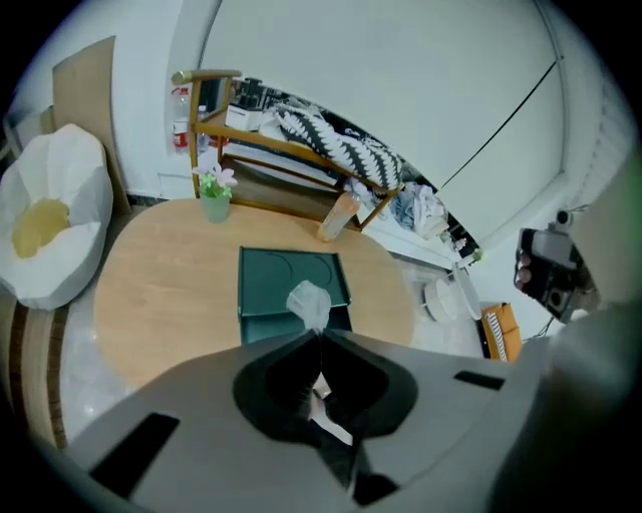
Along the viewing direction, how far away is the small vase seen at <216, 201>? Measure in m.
0.318
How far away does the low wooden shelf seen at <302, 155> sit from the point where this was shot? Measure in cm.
35.8
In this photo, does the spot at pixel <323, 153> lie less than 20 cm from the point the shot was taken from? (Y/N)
N
